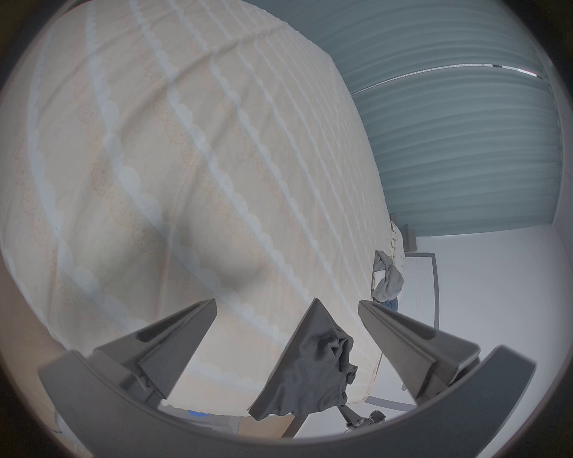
Compare the spot at (315, 105) with the spot at (166, 287): which one is closer to the camera?

The spot at (166, 287)

Compare the spot at (303, 351) with the spot at (218, 120): which one is closer to the camera?

The spot at (218, 120)

Compare the spot at (167, 309) with the spot at (335, 172): which one is closer to the camera?

The spot at (167, 309)

is the spot at (156, 160) closer than 20 centimeters to the camera

Yep

How long would a straight line from the spot at (218, 120) to the spot at (303, 351) be? In centimeters, please. A rough figure will do.

33 centimeters

